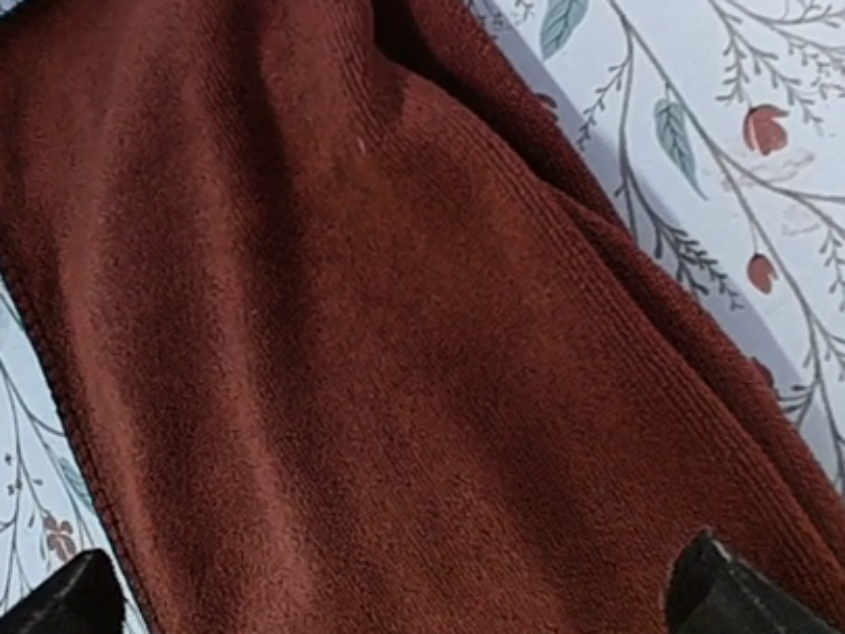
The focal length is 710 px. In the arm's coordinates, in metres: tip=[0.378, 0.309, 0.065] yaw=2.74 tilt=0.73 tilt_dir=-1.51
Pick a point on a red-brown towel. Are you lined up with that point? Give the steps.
Red-brown towel: at (408, 431)
Spot straight below the gripper: (481, 522)
Offset right in the image ≈ -0.015 m
Offset up in the image ≈ 0.019 m
Image right, in the arm's axes = (cos(yaw), sin(yaw)) = (cos(2.74), sin(2.74)) = (-0.920, 0.391)
Image up, in the arm's axes = (-sin(yaw), cos(yaw)) = (-0.391, -0.920)
Move = offset right × image right + offset up × image up = -0.015 × (-0.920, 0.391) + 0.019 × (-0.391, -0.920) = (0.006, -0.023) m
Target = tip + move = (0.378, 0.309) + (0.006, -0.023) = (0.384, 0.286) m
Length of the move = √(0.006² + (-0.023)²) = 0.024 m
Lined up (within 0.02 m)? 0.024 ≥ 0.02, so no
